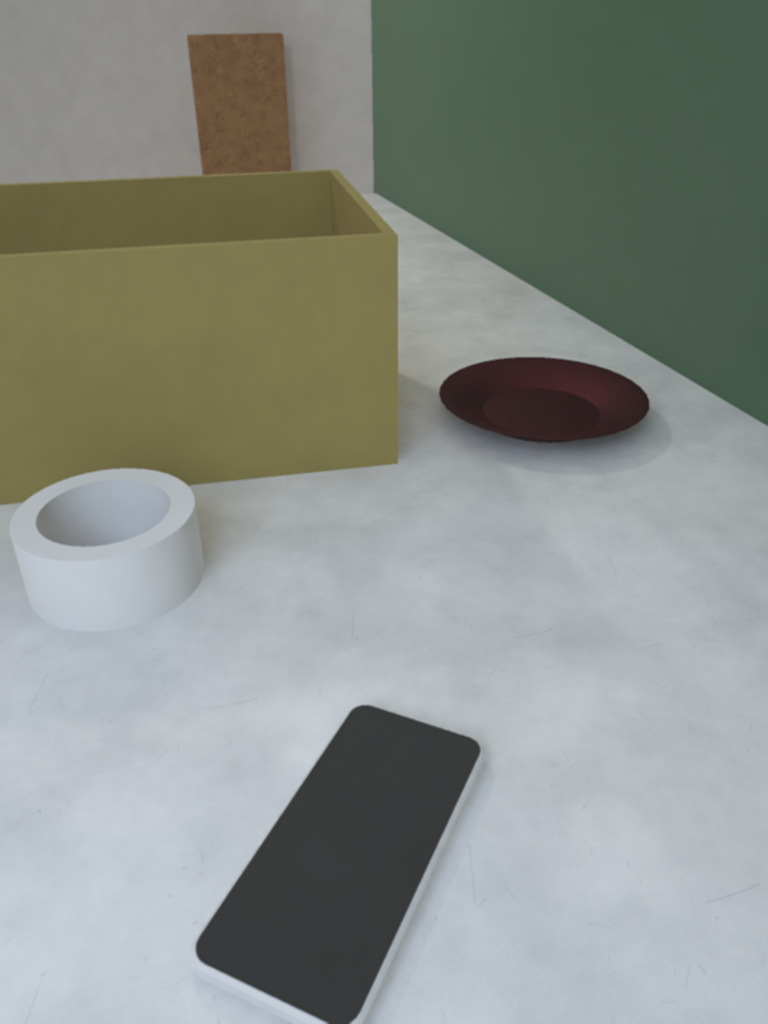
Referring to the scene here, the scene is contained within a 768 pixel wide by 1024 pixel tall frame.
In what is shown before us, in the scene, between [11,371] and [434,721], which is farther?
[11,371]

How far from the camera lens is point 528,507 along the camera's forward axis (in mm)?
583

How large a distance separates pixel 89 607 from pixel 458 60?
3.161 ft

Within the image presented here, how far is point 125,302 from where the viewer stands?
0.539 m

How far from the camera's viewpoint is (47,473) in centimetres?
58.7

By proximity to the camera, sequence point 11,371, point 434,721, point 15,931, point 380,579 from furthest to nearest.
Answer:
point 11,371
point 380,579
point 434,721
point 15,931

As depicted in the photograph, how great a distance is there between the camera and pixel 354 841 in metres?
0.343

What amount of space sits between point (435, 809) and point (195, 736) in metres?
0.124

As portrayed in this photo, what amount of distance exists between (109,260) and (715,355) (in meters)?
0.509

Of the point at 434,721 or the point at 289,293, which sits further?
the point at 289,293

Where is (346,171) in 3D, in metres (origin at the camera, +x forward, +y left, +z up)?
(2.692, 0.120, 1.092)

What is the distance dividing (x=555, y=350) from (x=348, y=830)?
1.988ft

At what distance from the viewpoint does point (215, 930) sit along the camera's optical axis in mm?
311

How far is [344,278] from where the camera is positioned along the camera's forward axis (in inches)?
22.01

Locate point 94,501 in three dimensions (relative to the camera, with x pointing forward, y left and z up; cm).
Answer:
(52.7, 18.2, 0.7)

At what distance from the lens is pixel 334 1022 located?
282 millimetres

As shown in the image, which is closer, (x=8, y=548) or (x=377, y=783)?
(x=377, y=783)

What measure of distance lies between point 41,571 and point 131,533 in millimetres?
92

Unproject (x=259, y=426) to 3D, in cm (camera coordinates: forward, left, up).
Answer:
(60.1, 8.9, 6.1)

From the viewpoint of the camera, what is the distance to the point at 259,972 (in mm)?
297

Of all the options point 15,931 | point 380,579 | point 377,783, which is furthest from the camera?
point 380,579

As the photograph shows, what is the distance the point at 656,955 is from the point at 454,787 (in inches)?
3.93

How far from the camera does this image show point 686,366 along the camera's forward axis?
777 mm
